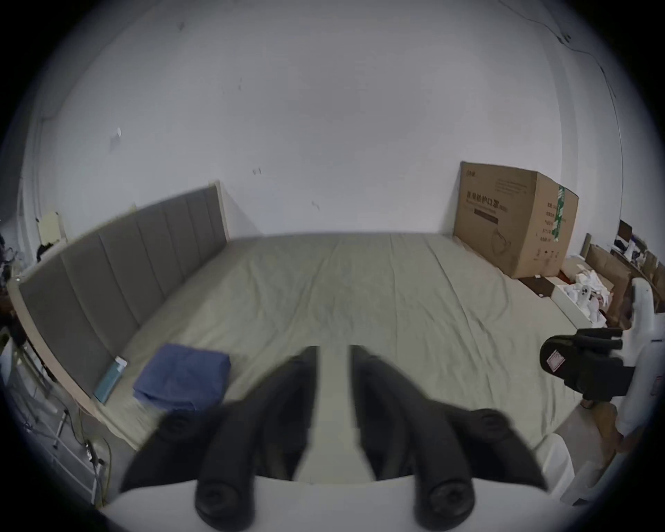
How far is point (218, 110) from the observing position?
791 millimetres

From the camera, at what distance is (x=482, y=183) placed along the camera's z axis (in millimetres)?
814

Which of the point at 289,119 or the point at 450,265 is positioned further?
the point at 289,119

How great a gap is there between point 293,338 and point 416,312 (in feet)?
1.138

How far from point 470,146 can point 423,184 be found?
45.0 centimetres

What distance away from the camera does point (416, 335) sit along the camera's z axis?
1.480ft

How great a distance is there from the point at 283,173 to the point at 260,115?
388 mm

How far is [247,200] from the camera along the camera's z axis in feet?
3.535

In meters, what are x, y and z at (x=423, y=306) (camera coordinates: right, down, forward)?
(0.271, 0.118, 0.545)

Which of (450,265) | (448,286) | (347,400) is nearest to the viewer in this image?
(347,400)

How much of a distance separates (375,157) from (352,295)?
0.815m

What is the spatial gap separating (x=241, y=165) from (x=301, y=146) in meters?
0.367

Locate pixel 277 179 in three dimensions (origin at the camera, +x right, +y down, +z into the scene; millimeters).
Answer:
(-318, -502, 1030)

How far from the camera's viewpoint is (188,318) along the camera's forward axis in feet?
1.644

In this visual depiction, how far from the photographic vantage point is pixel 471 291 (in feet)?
1.944

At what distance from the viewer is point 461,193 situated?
1.036 meters

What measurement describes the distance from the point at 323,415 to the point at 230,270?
0.694 metres

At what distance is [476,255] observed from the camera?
34.19 inches

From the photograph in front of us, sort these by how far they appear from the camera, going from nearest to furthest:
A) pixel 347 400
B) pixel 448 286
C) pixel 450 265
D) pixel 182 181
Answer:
pixel 347 400 < pixel 448 286 < pixel 450 265 < pixel 182 181

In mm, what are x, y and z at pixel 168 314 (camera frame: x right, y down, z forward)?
(-564, 164, 509)

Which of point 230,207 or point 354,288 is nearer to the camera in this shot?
point 354,288

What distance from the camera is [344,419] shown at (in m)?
0.280

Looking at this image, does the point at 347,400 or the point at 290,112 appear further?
the point at 290,112
